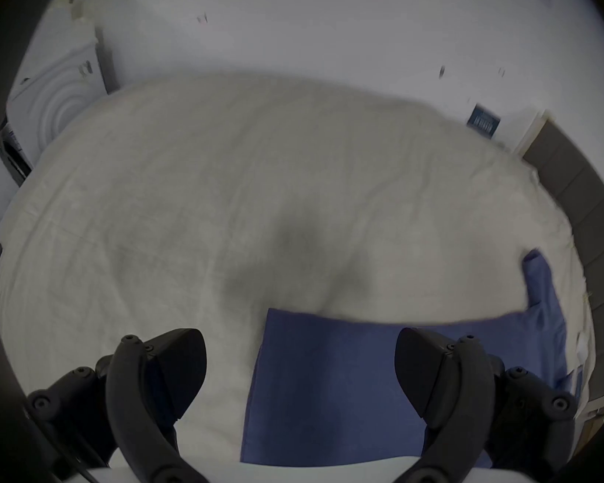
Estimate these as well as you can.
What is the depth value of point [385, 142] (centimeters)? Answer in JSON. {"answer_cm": 38.1}
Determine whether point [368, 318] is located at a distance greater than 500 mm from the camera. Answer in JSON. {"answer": false}
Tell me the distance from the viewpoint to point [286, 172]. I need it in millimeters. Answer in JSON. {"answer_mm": 293}
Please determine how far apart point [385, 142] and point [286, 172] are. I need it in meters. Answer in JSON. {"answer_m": 0.240}
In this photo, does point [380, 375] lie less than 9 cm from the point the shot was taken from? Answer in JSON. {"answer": false}
